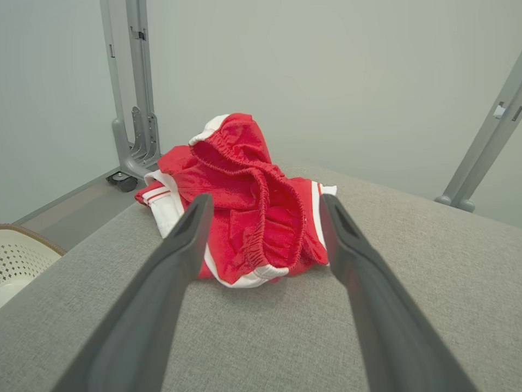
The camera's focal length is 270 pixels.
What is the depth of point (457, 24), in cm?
54.3
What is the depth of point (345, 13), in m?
0.611
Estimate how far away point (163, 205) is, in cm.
31.2
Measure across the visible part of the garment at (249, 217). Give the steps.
Real span ≈ 20.5 cm
Opposite edges: (170, 151), (310, 267)
Span in the image = √((310 - 170)² + (267 - 151)²) = 182 px
